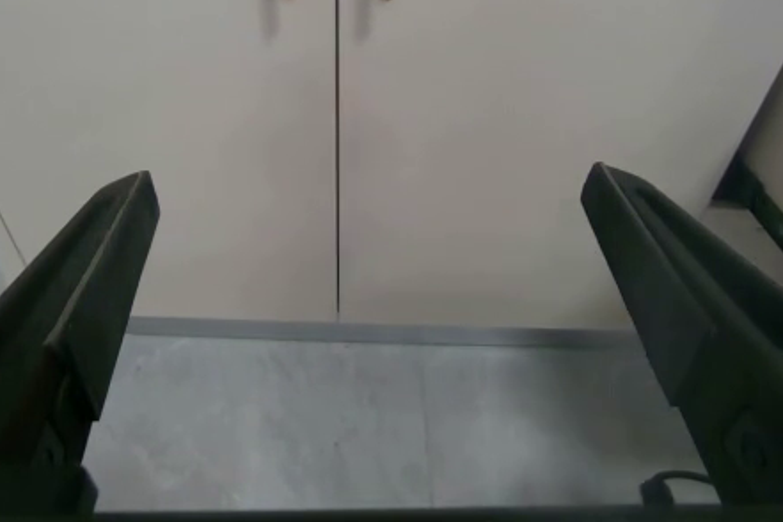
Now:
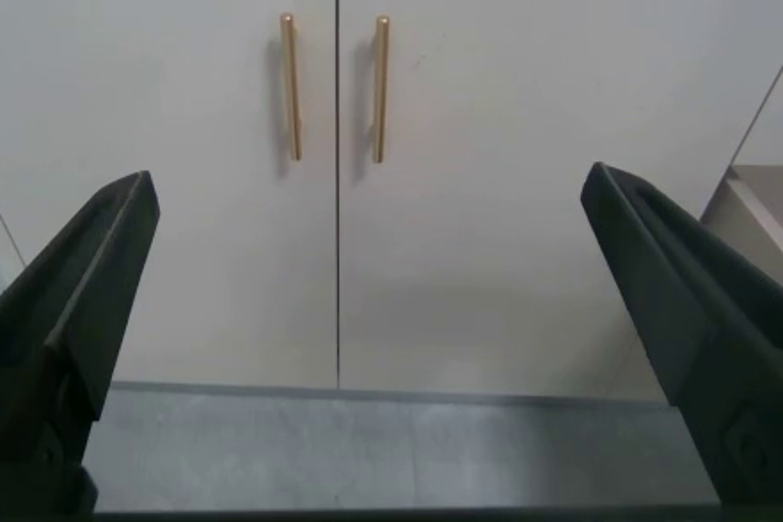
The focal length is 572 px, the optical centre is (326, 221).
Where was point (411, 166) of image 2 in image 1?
[425, 15]
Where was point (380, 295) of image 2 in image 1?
[388, 197]
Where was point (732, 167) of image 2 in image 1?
out of view
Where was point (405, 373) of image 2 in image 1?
[415, 301]
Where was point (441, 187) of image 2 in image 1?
[461, 45]
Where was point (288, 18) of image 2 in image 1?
out of view
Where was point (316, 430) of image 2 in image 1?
[314, 374]
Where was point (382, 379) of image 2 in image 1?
[389, 309]
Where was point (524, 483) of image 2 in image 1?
[550, 430]
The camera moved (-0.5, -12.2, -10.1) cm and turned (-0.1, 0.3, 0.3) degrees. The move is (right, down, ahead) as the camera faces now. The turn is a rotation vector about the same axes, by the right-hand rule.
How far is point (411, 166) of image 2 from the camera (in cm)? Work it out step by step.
Match in image 1: (425, 15)
Lens distortion: small
With the camera's turn undone = (425, 15) rotated by (0.1, -0.3, -0.3) degrees = (421, 14)
Parallax in y = 14 - 166 = -152 px
Pixels from centre = 14 - 221 = -207 px
Depth = (focal length * move down - pixels from centre * move ahead) / parallax = (572 * (-12.2) - (-207) * (-10.1)) / (-152) = (-6978.4 - 2090.7) / (-152) = -9069.1 / (-152) = 59.7 cm
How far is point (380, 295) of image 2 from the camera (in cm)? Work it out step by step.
Match in image 1: (388, 197)
Lens distortion: small
With the camera's turn undone = (388, 197) rotated by (0.1, -0.3, -0.3) degrees = (385, 196)
Parallax in y = 196 - 295 = -99 px
Pixels from centre = 196 - 221 = -25 px
Depth = (focal length * move down - pixels from centre * move ahead) / parallax = (572 * (-12.2) - (-25) * (-10.1)) / (-99) = (-6978.4 - 252.5) / (-99) = -7230.9 / (-99) = 73.0 cm
